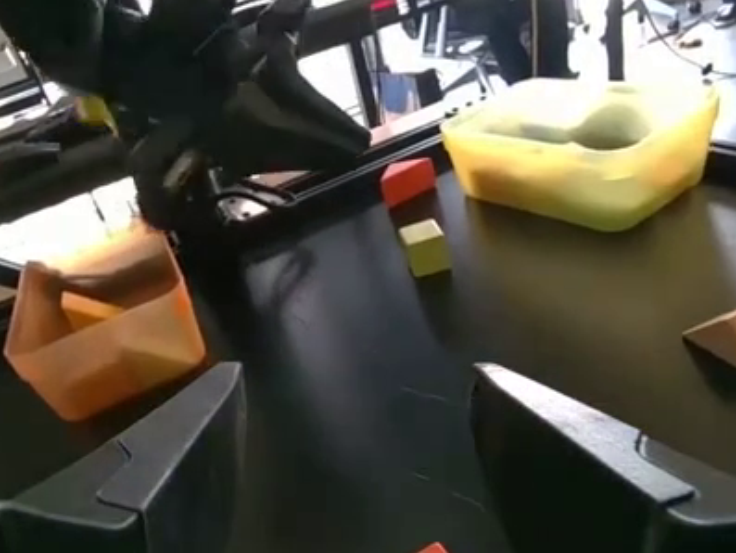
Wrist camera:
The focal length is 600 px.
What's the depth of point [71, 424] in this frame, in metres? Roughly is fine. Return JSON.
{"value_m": 0.41}
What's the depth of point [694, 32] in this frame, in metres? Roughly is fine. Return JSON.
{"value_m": 3.61}
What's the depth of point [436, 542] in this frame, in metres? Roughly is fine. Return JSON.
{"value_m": 0.27}
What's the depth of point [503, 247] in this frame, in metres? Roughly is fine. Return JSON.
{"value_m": 0.48}
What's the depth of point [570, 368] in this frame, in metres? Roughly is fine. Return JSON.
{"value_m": 0.35}
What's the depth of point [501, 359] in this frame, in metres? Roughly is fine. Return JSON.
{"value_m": 0.37}
